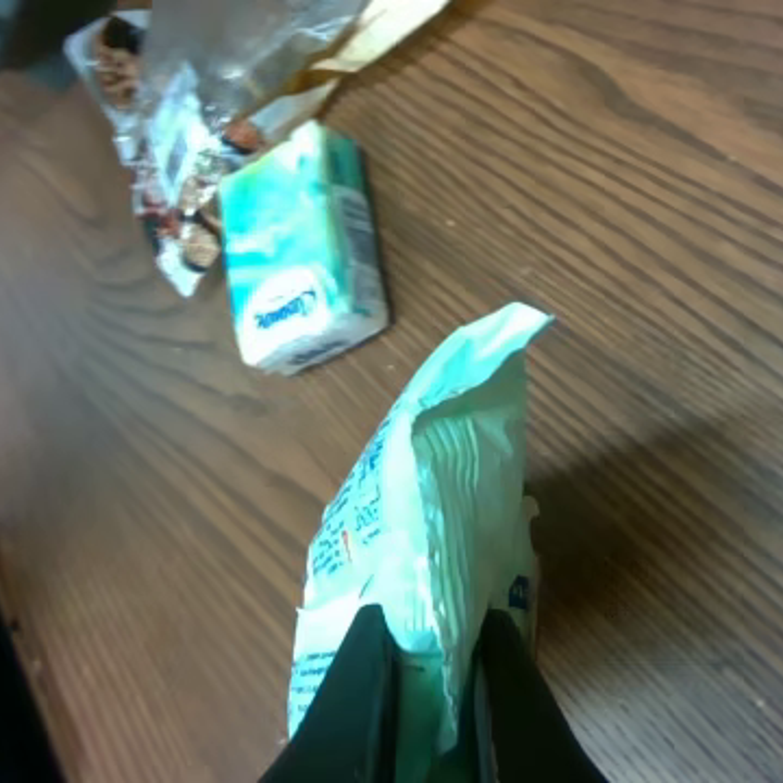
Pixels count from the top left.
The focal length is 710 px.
Seen from the wrist camera, the soft green-and-blue tissue pack at x=418, y=544 sits off the gripper axis vertically, at 17 mm up.
For the fingers to line up with the soft green-and-blue tissue pack at x=418, y=544, the hand should shift 5 mm left.
